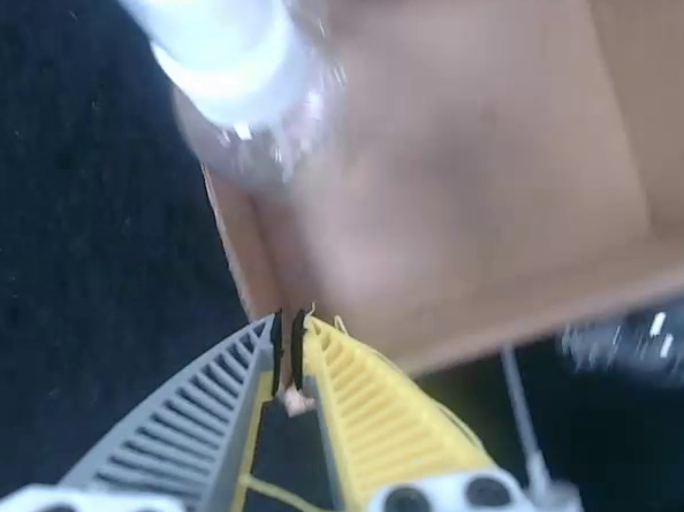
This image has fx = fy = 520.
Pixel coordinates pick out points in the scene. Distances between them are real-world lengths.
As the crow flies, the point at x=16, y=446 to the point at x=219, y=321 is 10 cm.
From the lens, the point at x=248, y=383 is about 10 cm away.
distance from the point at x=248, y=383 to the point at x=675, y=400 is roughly 19 cm
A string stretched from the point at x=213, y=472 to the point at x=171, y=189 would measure 15 cm.
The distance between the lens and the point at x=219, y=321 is 21 cm.
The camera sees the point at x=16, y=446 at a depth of 21 cm.
